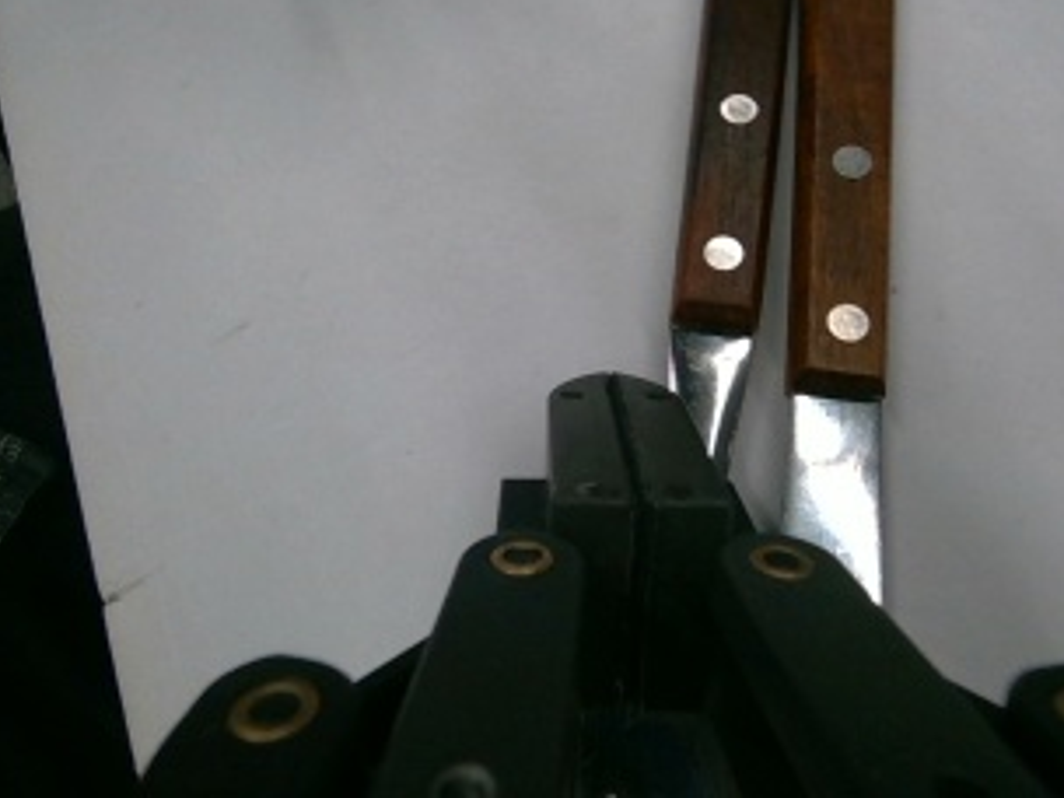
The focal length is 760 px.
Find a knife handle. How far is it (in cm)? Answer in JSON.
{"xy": [845, 113], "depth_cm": 11.7}
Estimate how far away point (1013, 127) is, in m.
0.126
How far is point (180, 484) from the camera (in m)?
0.118
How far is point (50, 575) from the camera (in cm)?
20.2
